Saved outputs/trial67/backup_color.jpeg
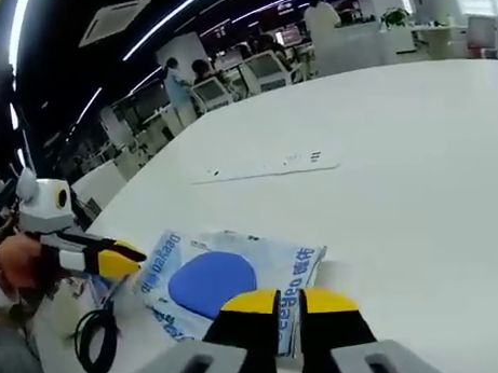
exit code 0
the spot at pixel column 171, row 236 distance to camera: 0.29 metres
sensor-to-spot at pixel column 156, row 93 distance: 5.13 metres
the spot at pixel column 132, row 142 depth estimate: 4.48 metres
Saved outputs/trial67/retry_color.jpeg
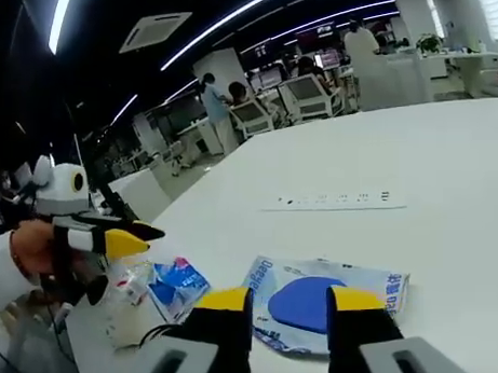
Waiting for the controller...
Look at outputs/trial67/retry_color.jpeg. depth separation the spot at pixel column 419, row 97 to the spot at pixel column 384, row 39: 2.80 metres
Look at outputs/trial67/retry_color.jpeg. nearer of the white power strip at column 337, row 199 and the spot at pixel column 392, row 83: the white power strip at column 337, row 199
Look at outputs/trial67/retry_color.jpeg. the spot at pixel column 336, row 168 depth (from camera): 0.51 metres
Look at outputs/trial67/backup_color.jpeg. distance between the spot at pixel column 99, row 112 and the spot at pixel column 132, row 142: 1.47 metres
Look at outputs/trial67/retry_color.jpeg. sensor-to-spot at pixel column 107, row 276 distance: 0.55 metres
